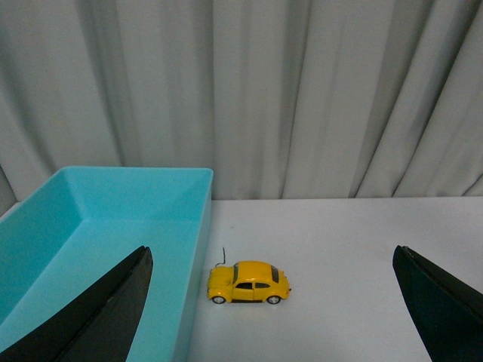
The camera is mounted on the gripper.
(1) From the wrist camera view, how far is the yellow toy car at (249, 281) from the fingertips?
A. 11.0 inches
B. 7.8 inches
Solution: A.
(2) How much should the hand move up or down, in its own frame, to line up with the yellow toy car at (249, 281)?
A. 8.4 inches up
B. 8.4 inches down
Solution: B.
